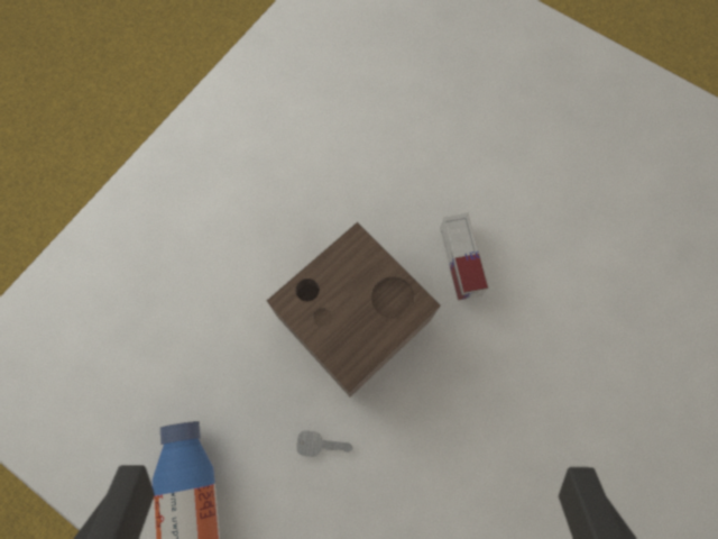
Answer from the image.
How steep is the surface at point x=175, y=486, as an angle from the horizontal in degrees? 1°.
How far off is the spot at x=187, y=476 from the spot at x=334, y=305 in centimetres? 16.5 centimetres.
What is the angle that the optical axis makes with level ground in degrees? 73°.
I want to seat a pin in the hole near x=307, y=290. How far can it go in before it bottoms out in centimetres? 1.8 centimetres.
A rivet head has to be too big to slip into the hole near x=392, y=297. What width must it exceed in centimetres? 3.4 centimetres.
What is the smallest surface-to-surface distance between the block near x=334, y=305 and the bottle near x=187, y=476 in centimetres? 10.0 centimetres.
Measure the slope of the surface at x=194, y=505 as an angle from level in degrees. 33°.
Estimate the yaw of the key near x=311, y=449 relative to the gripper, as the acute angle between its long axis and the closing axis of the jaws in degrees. 5°.
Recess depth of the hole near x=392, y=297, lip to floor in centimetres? 0.5 centimetres.
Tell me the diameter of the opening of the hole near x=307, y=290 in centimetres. 1.9 centimetres.
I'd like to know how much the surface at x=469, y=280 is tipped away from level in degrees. 0°.
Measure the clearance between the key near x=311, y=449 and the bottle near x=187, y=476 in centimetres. 6.6 centimetres.
